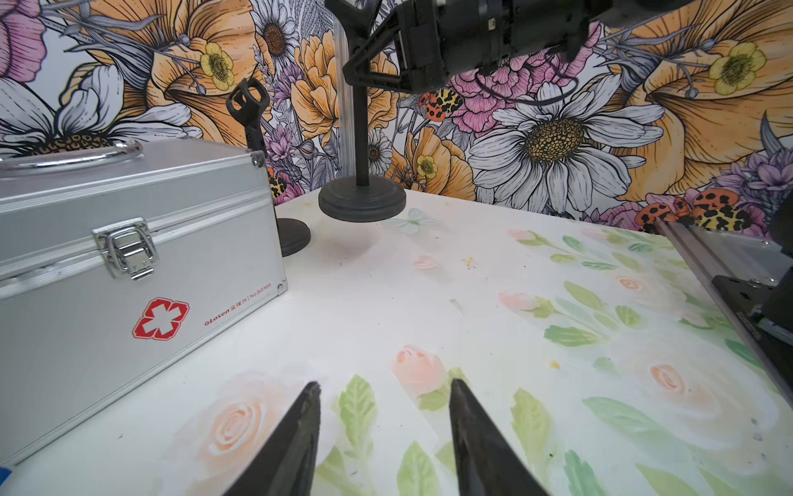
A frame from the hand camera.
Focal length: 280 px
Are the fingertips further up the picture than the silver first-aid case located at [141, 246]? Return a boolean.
False
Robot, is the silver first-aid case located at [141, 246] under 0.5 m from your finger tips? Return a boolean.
True
